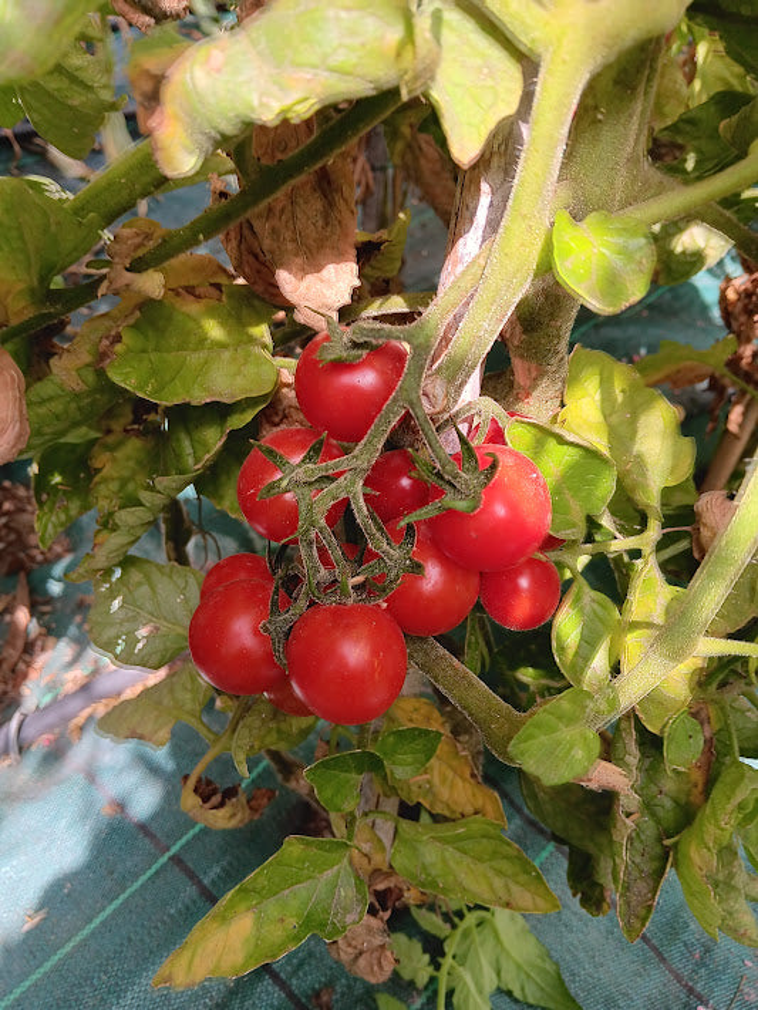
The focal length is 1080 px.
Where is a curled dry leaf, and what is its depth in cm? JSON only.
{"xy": [300, 231], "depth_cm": 29.4}
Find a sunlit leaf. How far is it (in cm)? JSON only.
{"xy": [273, 912], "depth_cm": 30.3}
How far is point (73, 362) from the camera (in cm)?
30.7
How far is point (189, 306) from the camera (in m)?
0.315
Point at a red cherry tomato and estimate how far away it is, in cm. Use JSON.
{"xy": [498, 515], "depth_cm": 23.8}
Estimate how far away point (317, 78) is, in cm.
19.6
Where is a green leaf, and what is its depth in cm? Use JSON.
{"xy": [643, 822], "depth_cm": 35.0}
